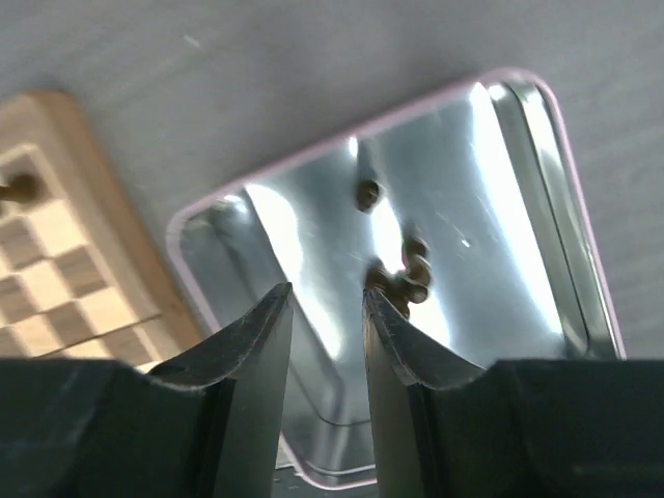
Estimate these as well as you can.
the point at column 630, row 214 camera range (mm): 212
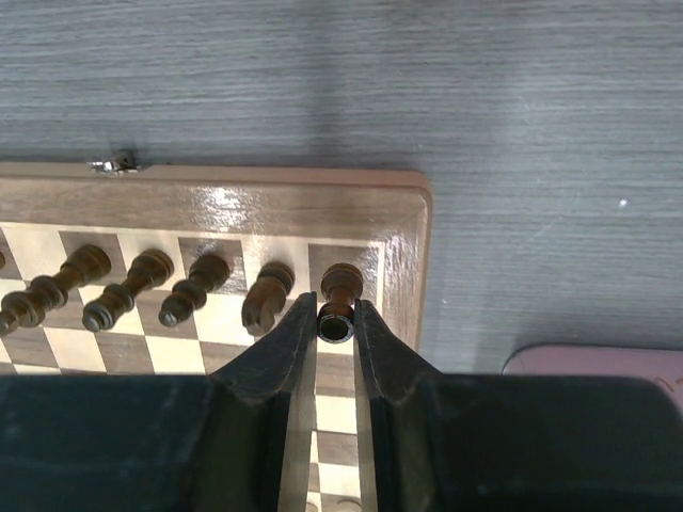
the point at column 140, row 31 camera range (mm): 175
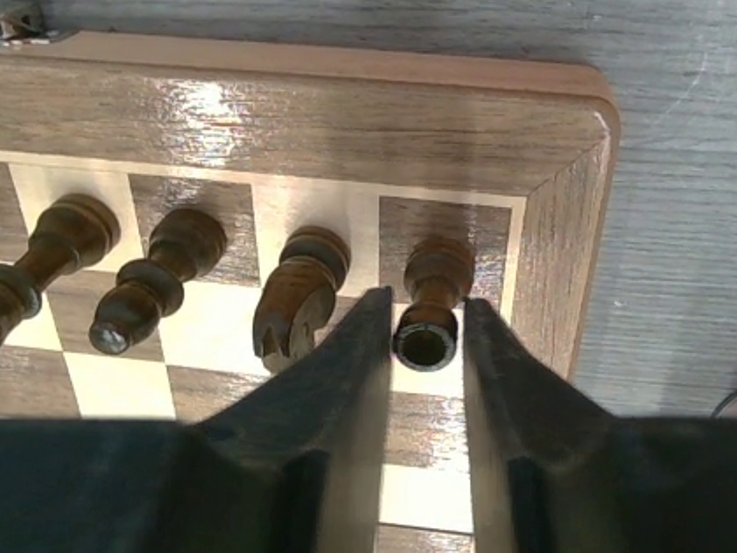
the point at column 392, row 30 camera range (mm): 161
